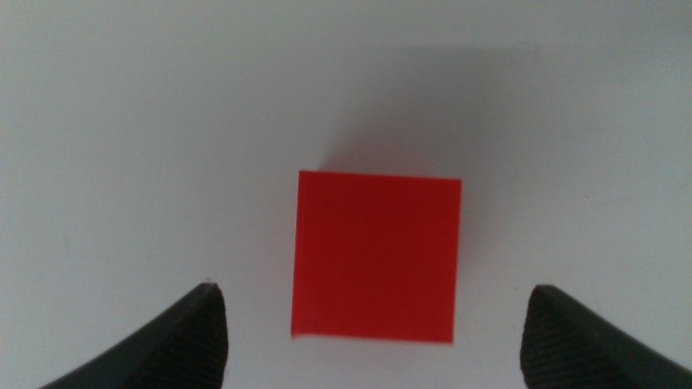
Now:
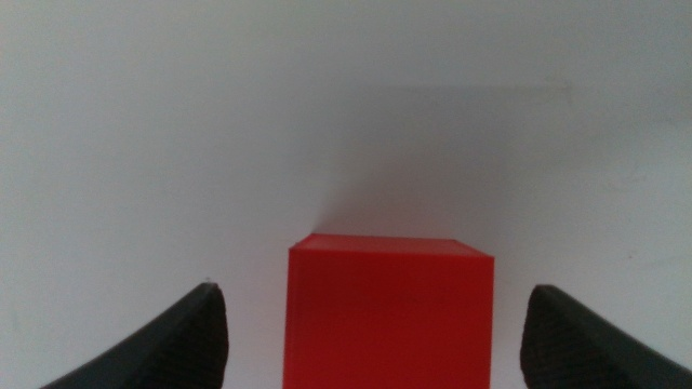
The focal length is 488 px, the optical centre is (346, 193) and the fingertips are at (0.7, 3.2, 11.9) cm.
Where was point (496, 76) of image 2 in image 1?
[476, 38]
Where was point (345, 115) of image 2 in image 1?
[346, 71]
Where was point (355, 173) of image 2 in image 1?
[354, 121]
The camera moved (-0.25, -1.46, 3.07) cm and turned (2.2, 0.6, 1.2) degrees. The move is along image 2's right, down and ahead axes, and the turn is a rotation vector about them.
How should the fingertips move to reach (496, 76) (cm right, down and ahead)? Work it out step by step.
Same point in image 1: (476, 38)
Lens distortion: small
Corrected for the turn = (476, 38) rotated by (-2.2, -0.6, -1.2) degrees = (466, 56)
Parallax in x = 466 - 496 = -30 px
Pixels from centre = 466 - 346 = 120 px
Depth = (focal length * move right - pixels from centre * move ahead) / parallax = (488 * (-0.25) - 120 * 3.07) / (-30) = (-122 - 368.4) / (-30) = -490.4 / (-30) = 16.3 cm
Right of the camera = (x - centre x) * depth / focal length = (496 - 346) * 16.3 / 488 = 5.0 cm
Down from the camera = (y - centre y) * depth / focal length = (76 - 193) * 16.3 / 488 = -3.9 cm
Offset = (right, down, depth) - fingertips = (5.0, -3.9, 16.3) - (0.7, 3.2, 11.9) = (4.3, -7.1, 4.4) cm
Is that point where the fingertips would close? no
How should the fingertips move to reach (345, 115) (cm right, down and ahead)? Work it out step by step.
Same point in image 1: (346, 71)
Lens distortion: small
Corrected for the turn = (346, 71) rotated by (-2.2, -0.6, -1.2) degrees = (339, 91)
Parallax in y = 91 - 115 = -24 px
Pixels from centre = 91 - 193 = -102 px
Depth = (focal length * move down - pixels from centre * move ahead) / parallax = (488 * (-1.46) - (-102) * 3.07) / (-24) = (-712.48 - (-313.14)) / (-24) = -399.34 / (-24) = 16.6 cm
Right of the camera = (x - centre x) * depth / focal length = (345 - 346) * 16.6 / 488 = 0.0 cm
Down from the camera = (y - centre y) * depth / focal length = (115 - 193) * 16.6 / 488 = -2.7 cm
Offset = (right, down, depth) - fingertips = (0.0, -2.7, 16.6) - (0.7, 3.2, 11.9) = (-0.7, -5.9, 4.7) cm
Is that point where the fingertips would close? no
